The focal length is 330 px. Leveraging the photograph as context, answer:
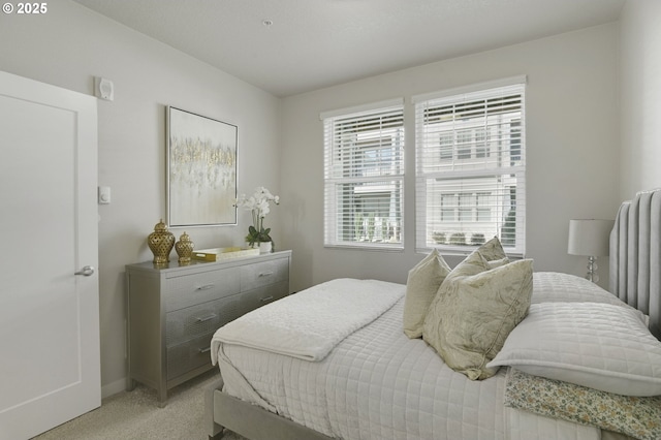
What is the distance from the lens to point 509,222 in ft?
9.64

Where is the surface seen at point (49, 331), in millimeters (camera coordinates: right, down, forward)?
(-1702, 671, 1993)

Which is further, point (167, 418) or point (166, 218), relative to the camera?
point (166, 218)

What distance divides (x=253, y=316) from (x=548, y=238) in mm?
2467

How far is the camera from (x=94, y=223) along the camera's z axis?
7.27 ft

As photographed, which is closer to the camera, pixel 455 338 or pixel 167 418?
pixel 455 338

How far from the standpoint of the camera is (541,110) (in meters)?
2.77

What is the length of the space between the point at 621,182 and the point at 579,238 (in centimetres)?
66

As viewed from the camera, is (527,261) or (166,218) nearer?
(527,261)

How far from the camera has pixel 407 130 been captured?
11.0 ft

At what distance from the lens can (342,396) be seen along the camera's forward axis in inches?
53.8

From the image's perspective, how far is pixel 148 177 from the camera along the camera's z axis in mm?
2703

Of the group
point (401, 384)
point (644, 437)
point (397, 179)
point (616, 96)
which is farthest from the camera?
point (397, 179)

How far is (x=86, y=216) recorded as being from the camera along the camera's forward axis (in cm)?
217

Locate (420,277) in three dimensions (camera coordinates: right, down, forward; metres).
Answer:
(0.47, 0.30, 1.73)

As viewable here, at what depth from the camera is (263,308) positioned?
205cm

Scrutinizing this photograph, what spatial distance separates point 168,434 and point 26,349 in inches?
37.5

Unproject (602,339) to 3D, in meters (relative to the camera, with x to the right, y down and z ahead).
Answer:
(0.90, 0.39, 1.08)

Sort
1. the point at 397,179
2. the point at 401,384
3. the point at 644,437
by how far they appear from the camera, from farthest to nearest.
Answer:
the point at 397,179
the point at 401,384
the point at 644,437

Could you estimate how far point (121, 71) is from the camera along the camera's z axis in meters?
2.51

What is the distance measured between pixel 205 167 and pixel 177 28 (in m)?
1.15

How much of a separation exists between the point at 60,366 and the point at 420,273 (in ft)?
7.39

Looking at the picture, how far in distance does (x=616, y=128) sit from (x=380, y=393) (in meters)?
2.71
